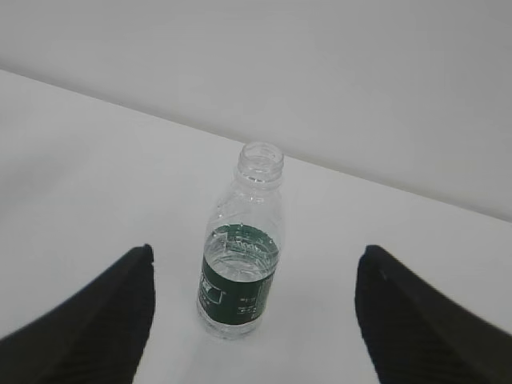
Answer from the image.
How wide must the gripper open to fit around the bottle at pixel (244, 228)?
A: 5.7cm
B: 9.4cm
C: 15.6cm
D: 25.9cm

A: 5.7cm

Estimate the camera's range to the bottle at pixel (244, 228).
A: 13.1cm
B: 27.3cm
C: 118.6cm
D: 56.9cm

B: 27.3cm

